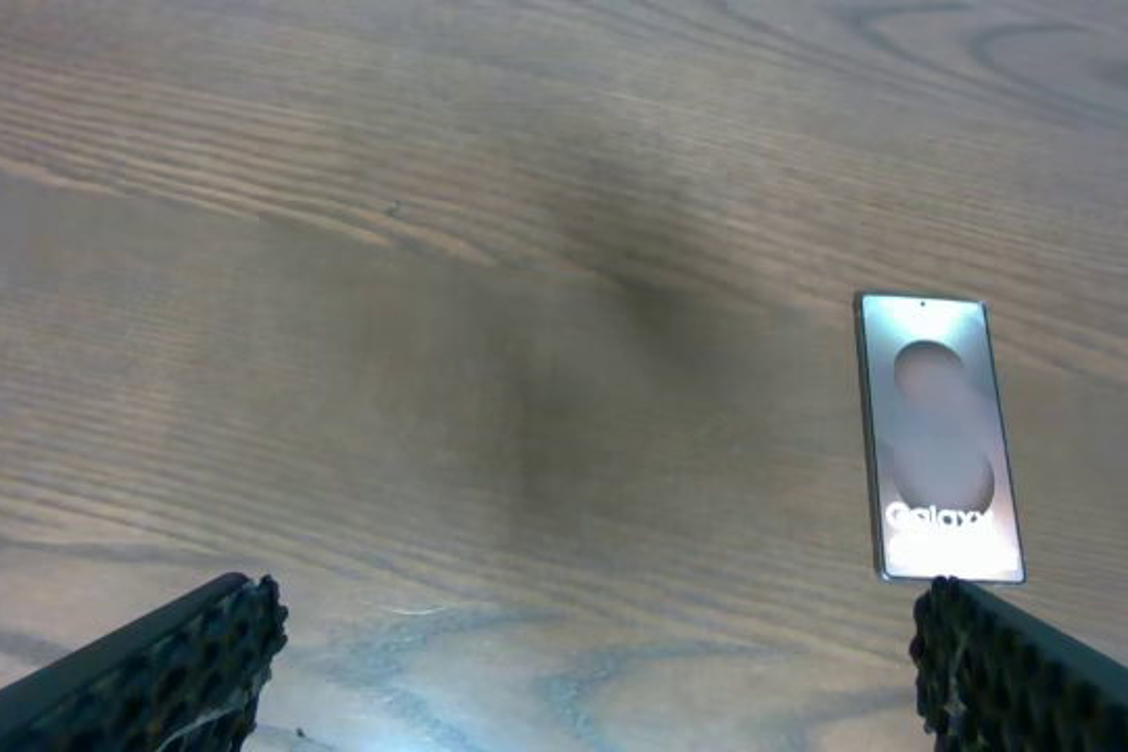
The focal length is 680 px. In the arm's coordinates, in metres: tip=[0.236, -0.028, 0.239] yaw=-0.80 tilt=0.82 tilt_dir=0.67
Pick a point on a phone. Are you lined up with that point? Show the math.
Phone: pixel (934, 435)
Where the gripper would land if it went straight down: (540, 629)
Error right in the image ≈ 0.216 m
Error up in the image ≈ 0.104 m
Image right, in the arm's axes = (cos(yaw), sin(yaw)) = (cos(-0.80), sin(-0.80)) = (0.697, -0.717)
Image up, in the arm's axes = (-sin(yaw), cos(yaw)) = (0.717, 0.697)
Move = error right · image right + error up · image up = 0.216 · (0.697, -0.717) + 0.104 · (0.717, 0.697) = (0.225, -0.082) m
New position = tip + move = (0.236, -0.028) + (0.225, -0.082) = (0.461, -0.110) m
Length of the move = √(0.225² + (-0.082)²) = 0.239 m
Lined up (within 0.02 m)? 0.239 ≥ 0.02, so no
